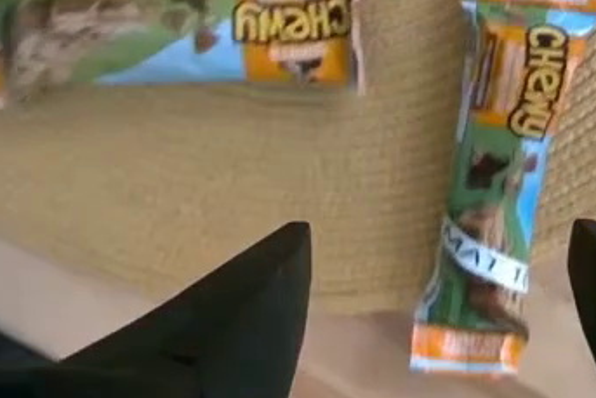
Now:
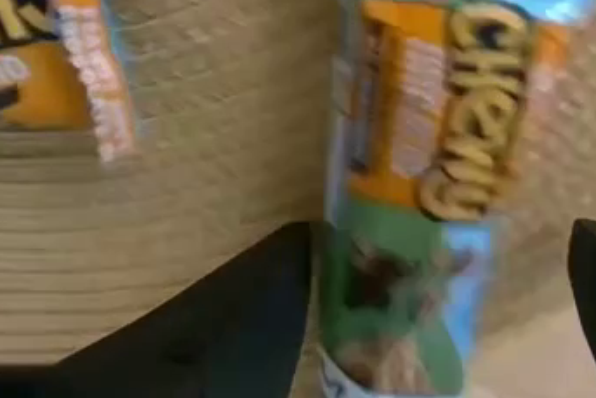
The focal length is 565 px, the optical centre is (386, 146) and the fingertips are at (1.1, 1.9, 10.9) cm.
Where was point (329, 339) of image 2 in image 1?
[454, 207]
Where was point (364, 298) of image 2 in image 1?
[476, 182]
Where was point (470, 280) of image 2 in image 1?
[534, 174]
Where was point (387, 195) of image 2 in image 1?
[493, 122]
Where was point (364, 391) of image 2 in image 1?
[473, 242]
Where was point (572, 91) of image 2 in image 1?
[589, 80]
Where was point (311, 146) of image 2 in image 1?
[445, 104]
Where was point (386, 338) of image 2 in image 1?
[487, 208]
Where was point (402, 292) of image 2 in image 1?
[498, 179]
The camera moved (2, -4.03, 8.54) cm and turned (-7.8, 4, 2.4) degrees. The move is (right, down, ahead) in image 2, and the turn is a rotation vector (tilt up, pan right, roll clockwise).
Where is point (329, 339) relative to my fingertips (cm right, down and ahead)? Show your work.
Match in image 1: (454, 207)
Lens distortion: small
Corrected for the turn = (454, 207) rotated by (7.8, -4, -2.4) degrees = (415, 128)
Shift in y = 128 - 339 = -211 px
Pixels from centre = 128 - 146 = -18 px
Depth = (focal length * move down - pixels from centre * move ahead) / shift = (565 * (-4.03) - (-18) * 8.54) / (-211) = (-2276.95 - (-153.72)) / (-211) = -2123.23 / (-211) = 10.1 cm
Right of the camera = (x - centre x) * depth / focal length = (329 - 386) * 10.1 / 565 = -1.0 cm
Down from the camera = (y - centre y) * depth / focal length = (339 - 146) * 10.1 / 565 = 3.5 cm
From the fingertips = (right, down, depth) - fingertips = (-1.0, 3.5, 10.1) - (1.1, 1.9, 10.9) = (-2.1, 1.6, -0.8) cm
Between the fingers? maybe
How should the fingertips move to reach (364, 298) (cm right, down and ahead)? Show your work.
Match in image 1: (476, 182)
Lens distortion: small
Corrected for the turn = (476, 182) rotated by (7.8, -4, -2.4) degrees = (436, 102)
Shift in y = 102 - 298 = -196 px
Pixels from centre = 102 - 146 = -44 px
Depth = (focal length * move down - pixels from centre * move ahead) / shift = (565 * (-4.03) - (-44) * 8.54) / (-196) = (-2276.95 - (-375.76)) / (-196) = -1901.19 / (-196) = 9.7 cm
Right of the camera = (x - centre x) * depth / focal length = (364 - 386) * 9.7 / 565 = -0.4 cm
Down from the camera = (y - centre y) * depth / focal length = (298 - 146) * 9.7 / 565 = 2.6 cm
From the fingertips = (right, down, depth) - fingertips = (-0.4, 2.6, 9.7) - (1.1, 1.9, 10.9) = (-1.5, 0.7, -1.2) cm
Between the fingers? yes
